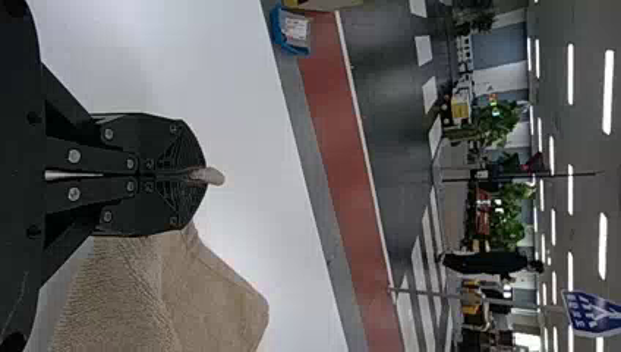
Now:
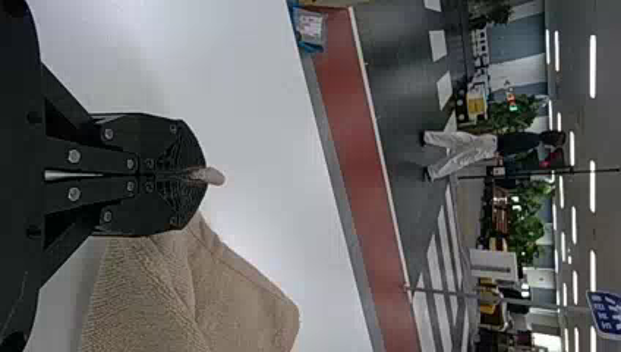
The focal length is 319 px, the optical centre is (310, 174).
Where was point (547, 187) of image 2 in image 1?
[527, 190]
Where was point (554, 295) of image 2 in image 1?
[535, 295]
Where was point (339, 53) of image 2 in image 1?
[324, 56]
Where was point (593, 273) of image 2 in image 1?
[571, 273]
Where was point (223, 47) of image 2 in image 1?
[195, 47]
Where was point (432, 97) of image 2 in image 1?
[418, 101]
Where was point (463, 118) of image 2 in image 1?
[448, 122]
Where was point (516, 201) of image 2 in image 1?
[499, 204]
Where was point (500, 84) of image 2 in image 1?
[483, 89]
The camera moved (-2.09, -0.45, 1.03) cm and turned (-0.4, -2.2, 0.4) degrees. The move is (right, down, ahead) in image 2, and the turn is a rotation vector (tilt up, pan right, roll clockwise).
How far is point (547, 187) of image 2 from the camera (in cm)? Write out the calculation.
Same point in image 1: (527, 190)
Lens distortion: small
Without the rotation = (527, 190) rotated by (0.4, 2.2, -0.4) degrees = (545, 187)
Shift in x = 545 - 547 = -2 px, too small to triangulate
Depth by eye ≈ 1113.0 cm
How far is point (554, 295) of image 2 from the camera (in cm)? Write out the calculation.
Same point in image 1: (535, 295)
Lens distortion: small
Without the rotation = (535, 295) rotated by (0.4, 2.2, -0.4) degrees = (554, 294)
Shift in y = 294 - 295 = -1 px, too small to triangulate
Depth by eye ≈ 1093.0 cm
